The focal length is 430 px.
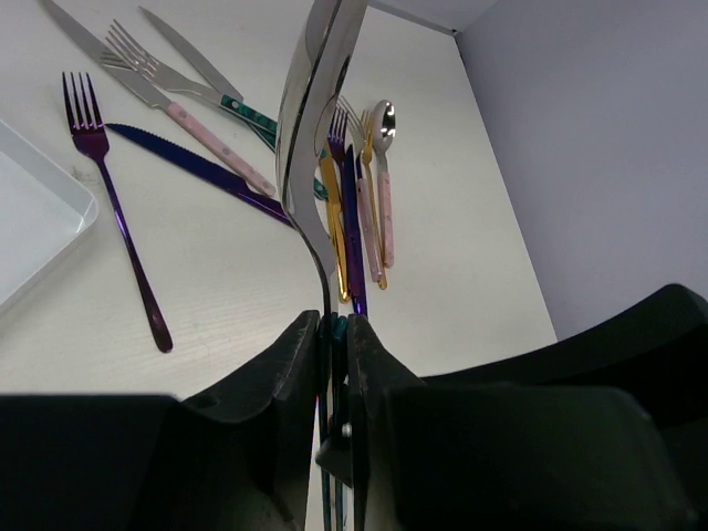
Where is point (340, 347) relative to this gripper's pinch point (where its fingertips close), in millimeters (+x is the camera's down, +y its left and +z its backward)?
(6, -3, 16)

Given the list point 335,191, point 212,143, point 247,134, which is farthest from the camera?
point 335,191

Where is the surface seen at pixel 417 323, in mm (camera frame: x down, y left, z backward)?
(59, -77, -494)

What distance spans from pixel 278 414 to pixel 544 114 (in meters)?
0.76

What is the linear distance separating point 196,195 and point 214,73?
12.8cm

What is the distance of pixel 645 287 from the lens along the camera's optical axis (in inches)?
24.88

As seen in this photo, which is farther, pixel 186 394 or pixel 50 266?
pixel 186 394

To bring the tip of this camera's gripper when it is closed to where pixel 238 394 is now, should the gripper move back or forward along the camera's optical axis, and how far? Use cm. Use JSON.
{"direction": "back", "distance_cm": 7.2}

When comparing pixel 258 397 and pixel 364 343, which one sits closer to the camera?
pixel 258 397

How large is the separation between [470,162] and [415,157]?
13.4 cm

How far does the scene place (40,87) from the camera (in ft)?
1.01

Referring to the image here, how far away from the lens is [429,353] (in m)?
0.49

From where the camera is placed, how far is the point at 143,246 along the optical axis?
326mm

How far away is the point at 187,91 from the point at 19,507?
41.2 cm

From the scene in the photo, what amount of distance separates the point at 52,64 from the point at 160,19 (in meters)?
0.11

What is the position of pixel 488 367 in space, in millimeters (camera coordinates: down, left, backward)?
(33, -48, -149)

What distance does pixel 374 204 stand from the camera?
0.49 metres

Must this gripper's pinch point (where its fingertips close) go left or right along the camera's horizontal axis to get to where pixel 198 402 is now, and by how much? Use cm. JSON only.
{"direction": "left", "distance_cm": 1.9}

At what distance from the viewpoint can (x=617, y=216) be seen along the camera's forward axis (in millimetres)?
645

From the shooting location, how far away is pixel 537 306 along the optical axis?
2.228ft

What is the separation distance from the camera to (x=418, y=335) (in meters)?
0.49

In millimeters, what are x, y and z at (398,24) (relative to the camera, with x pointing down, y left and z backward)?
(-369, -73, -639)

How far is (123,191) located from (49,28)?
134mm

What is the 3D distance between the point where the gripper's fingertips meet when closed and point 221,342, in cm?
22.2

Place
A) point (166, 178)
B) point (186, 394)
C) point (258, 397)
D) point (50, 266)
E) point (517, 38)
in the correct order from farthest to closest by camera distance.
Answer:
1. point (517, 38)
2. point (166, 178)
3. point (186, 394)
4. point (50, 266)
5. point (258, 397)

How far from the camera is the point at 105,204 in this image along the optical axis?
0.32 meters

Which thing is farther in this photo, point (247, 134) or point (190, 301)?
point (247, 134)
